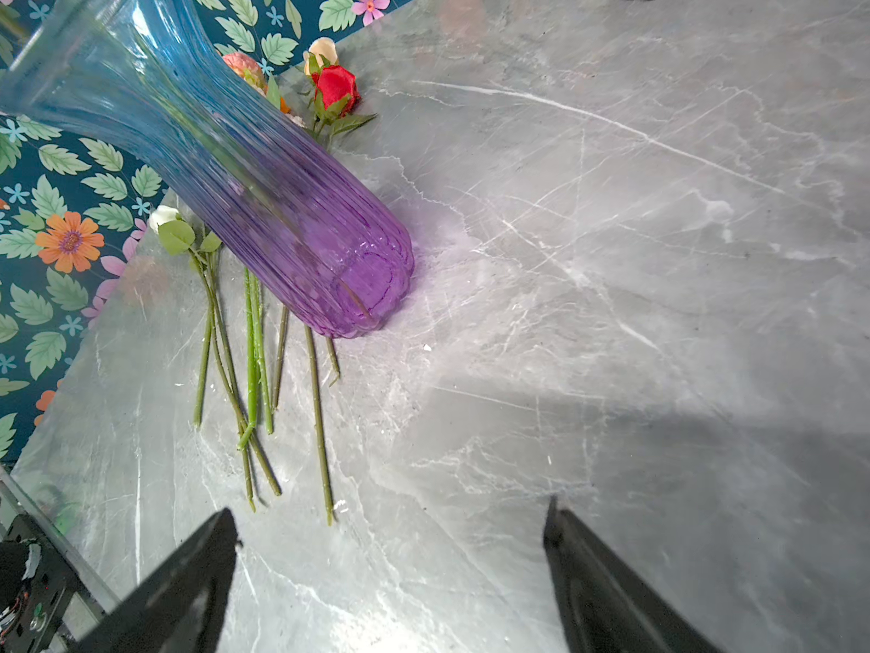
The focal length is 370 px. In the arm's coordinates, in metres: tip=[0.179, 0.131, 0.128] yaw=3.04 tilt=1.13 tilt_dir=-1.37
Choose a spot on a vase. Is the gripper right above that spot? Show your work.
Vase: pixel (121, 74)
Spot straight below the gripper: (517, 548)
Gap right in the picture ≈ -0.072 m
Gap up in the picture ≈ 0.147 m
Picture right, in the arm's axes = (cos(yaw), sin(yaw)) = (cos(3.04), sin(3.04)) = (-0.995, 0.101)
Picture up, in the arm's axes = (-sin(yaw), cos(yaw)) = (-0.101, -0.995)
Move = gap right * picture right + gap up * picture up = -0.072 * (-0.995, 0.101) + 0.147 * (-0.101, -0.995) = (0.057, -0.154) m
Target = tip + move = (0.179, 0.131) + (0.057, -0.154) = (0.236, -0.023) m
Length of the move = sqrt(0.057^2 + (-0.154)^2) = 0.164 m
Lined up (within 0.02 m)? 0.164 >= 0.02, so no
